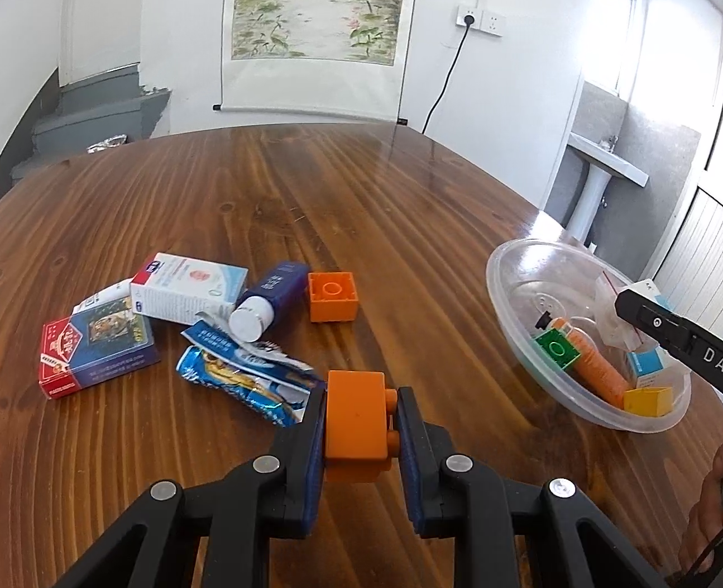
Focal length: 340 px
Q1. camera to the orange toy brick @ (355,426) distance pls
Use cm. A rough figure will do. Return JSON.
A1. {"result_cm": 10}

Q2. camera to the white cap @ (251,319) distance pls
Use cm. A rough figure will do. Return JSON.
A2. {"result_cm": 18}

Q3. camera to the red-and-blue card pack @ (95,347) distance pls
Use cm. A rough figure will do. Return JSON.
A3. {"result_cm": 17}

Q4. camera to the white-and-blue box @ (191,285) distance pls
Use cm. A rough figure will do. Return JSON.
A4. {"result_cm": 20}

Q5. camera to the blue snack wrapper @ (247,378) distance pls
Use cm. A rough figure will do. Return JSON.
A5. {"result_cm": 17}

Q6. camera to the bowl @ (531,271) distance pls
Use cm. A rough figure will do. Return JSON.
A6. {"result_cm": 31}

